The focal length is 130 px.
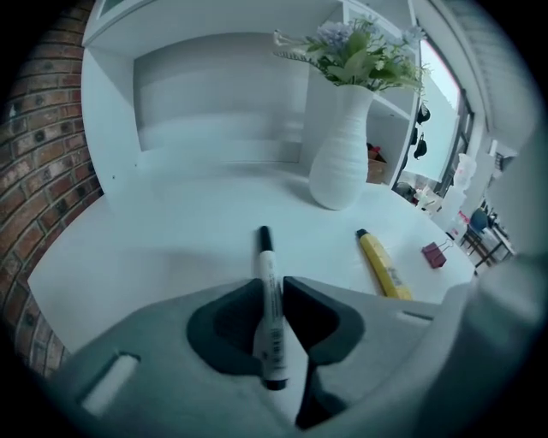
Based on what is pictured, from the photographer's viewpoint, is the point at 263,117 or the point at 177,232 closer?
the point at 177,232

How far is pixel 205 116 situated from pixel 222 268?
0.567 m

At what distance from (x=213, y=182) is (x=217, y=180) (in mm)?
12

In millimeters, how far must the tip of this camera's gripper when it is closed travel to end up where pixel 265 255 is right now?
25

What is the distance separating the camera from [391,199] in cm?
28.0

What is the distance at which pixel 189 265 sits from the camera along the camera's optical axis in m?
0.118

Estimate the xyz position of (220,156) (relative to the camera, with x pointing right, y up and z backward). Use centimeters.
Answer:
(-19.8, 22.8, -44.8)

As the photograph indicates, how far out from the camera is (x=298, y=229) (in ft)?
0.573

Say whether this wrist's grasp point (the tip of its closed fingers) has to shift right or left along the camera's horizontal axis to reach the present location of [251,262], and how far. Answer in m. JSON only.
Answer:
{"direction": "left", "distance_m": 0.030}

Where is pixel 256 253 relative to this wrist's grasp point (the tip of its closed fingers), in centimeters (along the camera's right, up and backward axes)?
(-2.6, 1.1, -2.9)

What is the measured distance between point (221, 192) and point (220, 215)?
3.27 inches

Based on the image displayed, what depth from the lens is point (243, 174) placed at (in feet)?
1.133

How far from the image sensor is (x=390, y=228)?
0.184m

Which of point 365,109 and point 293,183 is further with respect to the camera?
point 293,183

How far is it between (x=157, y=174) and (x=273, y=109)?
49.4 centimetres

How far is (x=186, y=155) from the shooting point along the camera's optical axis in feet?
1.392

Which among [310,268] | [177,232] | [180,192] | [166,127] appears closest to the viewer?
[310,268]

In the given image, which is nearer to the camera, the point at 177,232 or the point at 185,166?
the point at 177,232

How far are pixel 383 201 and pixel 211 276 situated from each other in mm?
381

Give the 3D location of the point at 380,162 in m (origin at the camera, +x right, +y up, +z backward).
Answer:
(0.317, 0.155, -0.299)

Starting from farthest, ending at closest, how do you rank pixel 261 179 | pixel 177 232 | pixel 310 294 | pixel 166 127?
pixel 166 127
pixel 261 179
pixel 177 232
pixel 310 294

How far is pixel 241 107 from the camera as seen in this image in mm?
406

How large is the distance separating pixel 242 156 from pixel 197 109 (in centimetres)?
27.5

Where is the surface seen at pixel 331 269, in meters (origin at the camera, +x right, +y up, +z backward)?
(0.064, -0.058, -0.126)

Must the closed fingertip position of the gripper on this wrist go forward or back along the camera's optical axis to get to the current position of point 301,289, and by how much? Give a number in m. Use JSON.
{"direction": "back", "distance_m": 0.034}

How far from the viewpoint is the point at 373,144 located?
0.382 metres

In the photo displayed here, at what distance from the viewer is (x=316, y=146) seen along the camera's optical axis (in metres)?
0.352
